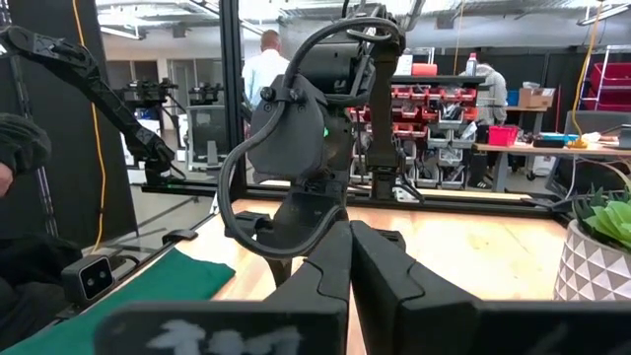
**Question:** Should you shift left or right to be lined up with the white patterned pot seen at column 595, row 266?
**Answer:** right

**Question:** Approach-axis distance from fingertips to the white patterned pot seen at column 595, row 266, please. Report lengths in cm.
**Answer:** 15.0

